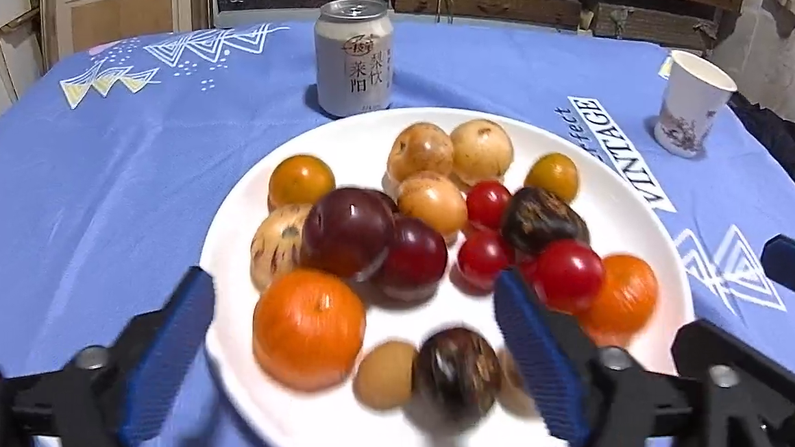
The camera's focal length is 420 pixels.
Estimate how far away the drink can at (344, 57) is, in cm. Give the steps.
Actual size ≈ 6.1 cm
Endpoints: (315, 57), (391, 57)
Size in the image = 391 − 315 = 76 px
Depth = focal length × actual size ÷ size in the image = 420 × 6.1 ÷ 76 = 33.7 cm
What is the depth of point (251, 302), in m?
0.196
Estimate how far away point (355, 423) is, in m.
0.152
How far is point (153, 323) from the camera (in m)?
0.081
